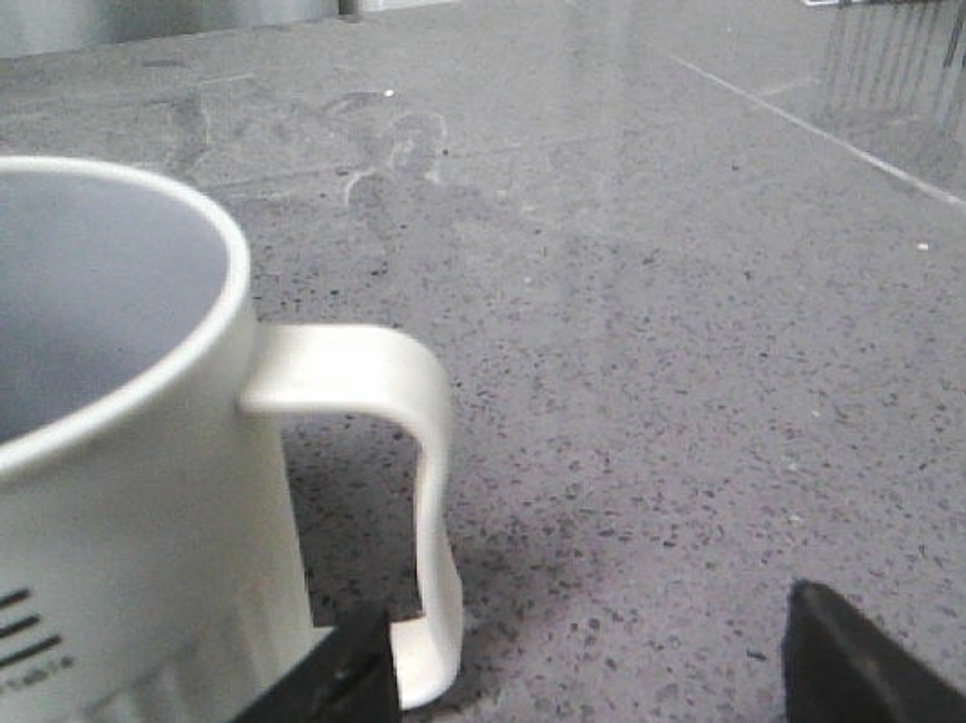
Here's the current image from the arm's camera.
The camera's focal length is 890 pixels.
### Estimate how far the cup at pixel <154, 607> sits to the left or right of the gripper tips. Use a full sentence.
To line the gripper up with the cup at pixel <154, 607>, it needs to move 5.7 centimetres to the left.

